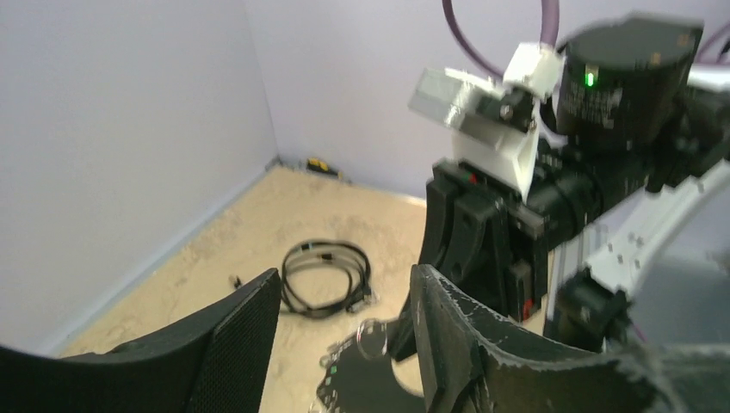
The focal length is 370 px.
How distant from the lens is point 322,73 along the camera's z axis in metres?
0.832

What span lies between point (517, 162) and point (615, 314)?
386 mm

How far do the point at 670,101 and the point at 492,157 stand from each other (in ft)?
0.346

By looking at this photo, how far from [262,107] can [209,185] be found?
24.3cm

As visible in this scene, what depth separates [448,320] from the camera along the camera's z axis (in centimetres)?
9.3

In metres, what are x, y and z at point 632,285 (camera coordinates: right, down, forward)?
(0.322, 0.093, 0.451)

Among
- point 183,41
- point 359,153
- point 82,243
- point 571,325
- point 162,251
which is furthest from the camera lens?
point 359,153

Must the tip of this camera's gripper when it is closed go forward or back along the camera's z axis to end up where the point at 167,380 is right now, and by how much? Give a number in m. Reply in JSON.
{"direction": "back", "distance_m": 0.089}

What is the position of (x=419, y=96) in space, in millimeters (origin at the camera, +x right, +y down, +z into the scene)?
(26, -59, 194)

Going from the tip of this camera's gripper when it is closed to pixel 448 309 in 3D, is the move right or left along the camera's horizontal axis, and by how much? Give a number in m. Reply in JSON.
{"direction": "right", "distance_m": 0.028}

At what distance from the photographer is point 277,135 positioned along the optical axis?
1.020 m

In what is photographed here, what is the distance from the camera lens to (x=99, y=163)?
2.020 ft

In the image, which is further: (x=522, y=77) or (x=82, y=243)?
(x=82, y=243)

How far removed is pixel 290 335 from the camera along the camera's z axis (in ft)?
1.990

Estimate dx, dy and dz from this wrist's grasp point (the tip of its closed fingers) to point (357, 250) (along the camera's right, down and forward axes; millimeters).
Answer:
(-18, 57, 590)

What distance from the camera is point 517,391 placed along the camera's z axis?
5.2cm

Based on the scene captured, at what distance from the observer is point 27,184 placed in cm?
53.4

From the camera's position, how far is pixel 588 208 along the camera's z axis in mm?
225

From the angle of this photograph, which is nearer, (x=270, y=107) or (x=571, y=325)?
(x=571, y=325)

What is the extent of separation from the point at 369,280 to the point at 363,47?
465 mm

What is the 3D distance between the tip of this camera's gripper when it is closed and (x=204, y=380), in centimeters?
8.0

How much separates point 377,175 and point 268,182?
0.281 m

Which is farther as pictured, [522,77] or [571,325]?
[571,325]

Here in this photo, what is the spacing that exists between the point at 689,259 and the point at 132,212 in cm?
105.6

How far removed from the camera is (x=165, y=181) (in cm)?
74.0

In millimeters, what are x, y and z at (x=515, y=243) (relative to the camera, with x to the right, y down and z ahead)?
(80, 19, 205)

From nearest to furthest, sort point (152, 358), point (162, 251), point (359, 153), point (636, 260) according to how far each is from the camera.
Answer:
point (152, 358) → point (636, 260) → point (162, 251) → point (359, 153)
